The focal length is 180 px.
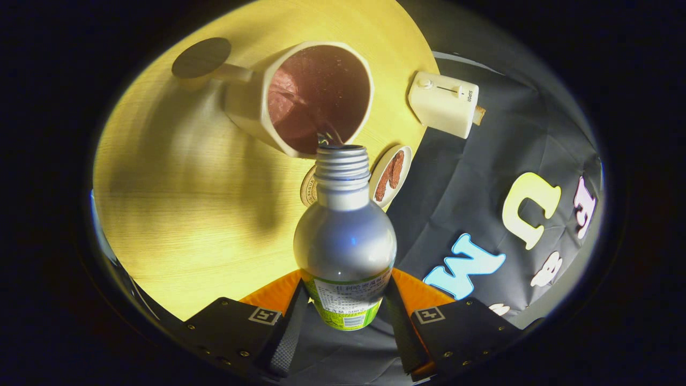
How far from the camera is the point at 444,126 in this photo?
408 mm

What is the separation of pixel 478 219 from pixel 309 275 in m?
0.732

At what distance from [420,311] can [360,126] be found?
0.446ft

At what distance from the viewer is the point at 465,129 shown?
0.340 m

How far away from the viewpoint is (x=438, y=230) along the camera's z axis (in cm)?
65.5

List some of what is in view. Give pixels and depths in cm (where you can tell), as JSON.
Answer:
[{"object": "slider", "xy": [460, 91], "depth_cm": 25.7}, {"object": "white faceted cup", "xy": [302, 91], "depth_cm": 14.2}, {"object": "round coaster", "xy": [308, 188], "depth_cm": 25.8}, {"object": "dark round disc", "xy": [201, 57]}, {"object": "silver metal bottle", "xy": [345, 241], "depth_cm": 8.2}, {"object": "wooden table", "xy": [187, 198]}]

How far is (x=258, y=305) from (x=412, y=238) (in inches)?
28.78

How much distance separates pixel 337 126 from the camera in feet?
0.402

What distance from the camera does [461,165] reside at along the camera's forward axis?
592mm

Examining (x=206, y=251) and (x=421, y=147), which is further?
(x=421, y=147)

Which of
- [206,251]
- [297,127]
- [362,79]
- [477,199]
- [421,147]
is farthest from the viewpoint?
[421,147]

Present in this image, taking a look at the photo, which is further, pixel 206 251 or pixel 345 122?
pixel 206 251

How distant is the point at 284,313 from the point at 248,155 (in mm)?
175

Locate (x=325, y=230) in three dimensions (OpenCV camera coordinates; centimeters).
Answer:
(-1.1, 1.7, 8.5)

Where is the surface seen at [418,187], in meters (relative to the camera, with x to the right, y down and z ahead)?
(0.299, -0.058, 0.688)

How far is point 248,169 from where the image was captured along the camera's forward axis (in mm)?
175

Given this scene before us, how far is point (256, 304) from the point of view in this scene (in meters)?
0.076

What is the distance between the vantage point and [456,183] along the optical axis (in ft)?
1.994
